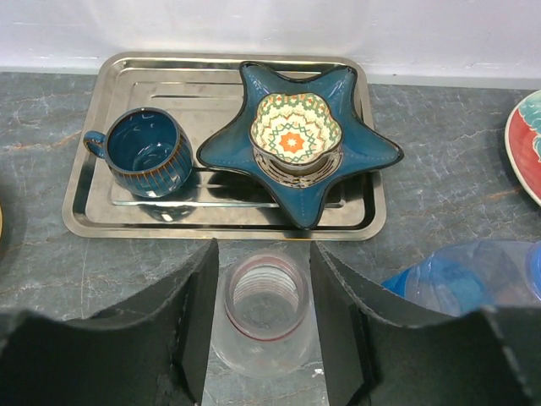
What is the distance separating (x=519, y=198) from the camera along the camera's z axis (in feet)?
1.25

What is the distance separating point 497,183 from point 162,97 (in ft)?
1.39

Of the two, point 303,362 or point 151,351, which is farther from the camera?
point 303,362

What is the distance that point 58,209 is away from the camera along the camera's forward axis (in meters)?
0.36

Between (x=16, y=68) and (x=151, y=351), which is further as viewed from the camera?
(x=16, y=68)

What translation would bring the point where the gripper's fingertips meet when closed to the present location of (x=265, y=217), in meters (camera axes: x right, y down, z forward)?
(-0.001, -0.005, 0.211)

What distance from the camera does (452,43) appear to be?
0.43 metres

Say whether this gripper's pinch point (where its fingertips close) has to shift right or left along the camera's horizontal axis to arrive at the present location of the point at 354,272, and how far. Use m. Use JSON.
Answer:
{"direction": "right", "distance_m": 0.029}

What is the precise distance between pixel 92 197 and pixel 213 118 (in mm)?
167

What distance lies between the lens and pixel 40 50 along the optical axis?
435 millimetres

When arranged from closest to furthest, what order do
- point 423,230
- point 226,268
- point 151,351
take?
1. point 151,351
2. point 226,268
3. point 423,230

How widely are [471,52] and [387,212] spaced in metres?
0.26

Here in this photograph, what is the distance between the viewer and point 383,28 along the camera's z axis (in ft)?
1.34

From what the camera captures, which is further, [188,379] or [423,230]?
[423,230]

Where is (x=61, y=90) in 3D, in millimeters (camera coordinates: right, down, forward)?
(-271, -148, 427)

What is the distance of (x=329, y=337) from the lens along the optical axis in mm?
106

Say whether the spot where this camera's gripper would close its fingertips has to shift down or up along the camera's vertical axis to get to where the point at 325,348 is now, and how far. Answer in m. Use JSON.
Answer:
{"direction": "down", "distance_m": 0.029}

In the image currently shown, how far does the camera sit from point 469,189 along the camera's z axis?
0.39 meters

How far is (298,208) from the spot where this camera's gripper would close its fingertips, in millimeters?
187

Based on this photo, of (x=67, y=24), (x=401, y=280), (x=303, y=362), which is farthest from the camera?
(x=67, y=24)

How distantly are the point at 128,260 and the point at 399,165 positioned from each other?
32.3cm

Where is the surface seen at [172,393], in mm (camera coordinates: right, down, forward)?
(-23, 44, 76)

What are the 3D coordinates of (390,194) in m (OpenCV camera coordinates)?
(0.140, -0.010, 0.378)

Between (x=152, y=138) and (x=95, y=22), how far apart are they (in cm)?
18.4

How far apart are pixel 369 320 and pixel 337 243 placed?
0.29 meters

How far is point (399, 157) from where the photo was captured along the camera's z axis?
1.151ft

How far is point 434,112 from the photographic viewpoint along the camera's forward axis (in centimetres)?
42.9
